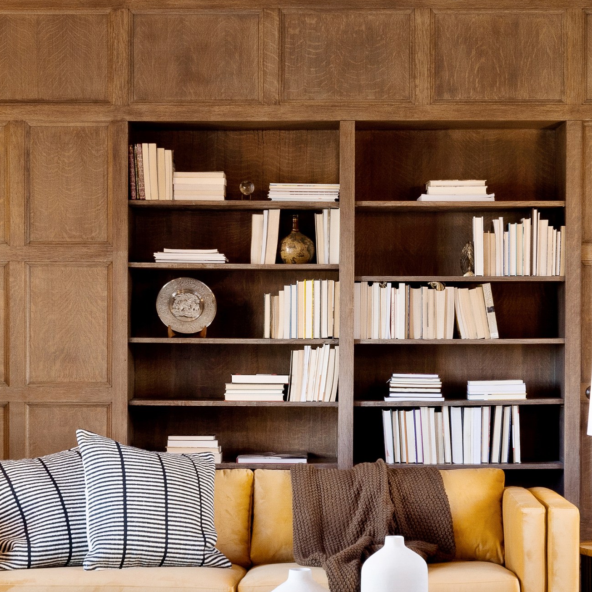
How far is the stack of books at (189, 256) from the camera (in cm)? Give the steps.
Endpoints: (153, 255), (226, 256)
Physical size ≈ 31.9 cm
Size in pixels = √((226 - 153)² + (256 - 255)²) = 73 px
Focal length ≈ 1330 px
Depth = focal length · physical size / size in pixels = 1330 · 31.9 / 73 = 581.2 cm
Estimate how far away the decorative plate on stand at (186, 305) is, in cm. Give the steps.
Endpoints: (155, 305), (216, 305)
Physical size ≈ 27.2 cm
Size in pixels = 216 - 155 = 61 px
Depth = focal length · physical size / size in pixels = 1330 · 27.2 / 61 = 593.0 cm
